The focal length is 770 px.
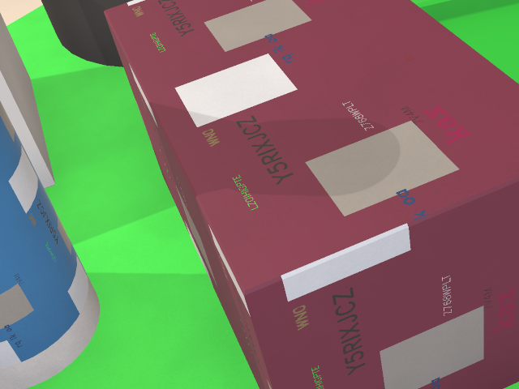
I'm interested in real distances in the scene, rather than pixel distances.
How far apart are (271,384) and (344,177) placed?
6.2 cm

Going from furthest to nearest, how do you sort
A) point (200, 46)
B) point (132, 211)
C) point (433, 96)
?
point (132, 211)
point (200, 46)
point (433, 96)

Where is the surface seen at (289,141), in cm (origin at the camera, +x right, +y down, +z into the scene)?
(0.9, -1.6, 23.1)

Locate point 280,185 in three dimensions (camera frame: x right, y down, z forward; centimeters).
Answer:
(0.6, -0.3, 21.7)

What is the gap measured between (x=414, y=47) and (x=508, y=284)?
8.4 centimetres

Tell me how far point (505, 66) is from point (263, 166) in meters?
0.219

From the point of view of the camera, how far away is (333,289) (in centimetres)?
20.0

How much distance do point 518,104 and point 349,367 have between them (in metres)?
0.091

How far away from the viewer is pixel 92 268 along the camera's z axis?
13.58 inches

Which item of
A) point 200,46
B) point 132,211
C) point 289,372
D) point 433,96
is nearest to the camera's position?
point 289,372

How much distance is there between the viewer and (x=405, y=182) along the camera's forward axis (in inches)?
8.17

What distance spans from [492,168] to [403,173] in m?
0.023

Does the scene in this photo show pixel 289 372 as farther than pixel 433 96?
No

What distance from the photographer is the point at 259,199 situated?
21.4 cm

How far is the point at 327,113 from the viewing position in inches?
9.37

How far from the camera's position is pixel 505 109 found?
22.3cm

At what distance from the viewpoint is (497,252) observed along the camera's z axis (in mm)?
215

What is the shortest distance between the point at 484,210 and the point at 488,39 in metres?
0.239

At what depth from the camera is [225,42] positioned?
28.2cm

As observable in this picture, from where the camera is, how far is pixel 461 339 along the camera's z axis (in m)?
0.234

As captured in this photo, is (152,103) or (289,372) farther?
(152,103)

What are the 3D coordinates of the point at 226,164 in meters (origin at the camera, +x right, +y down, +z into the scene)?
(-0.010, -0.009, 0.229)

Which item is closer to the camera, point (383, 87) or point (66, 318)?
point (383, 87)
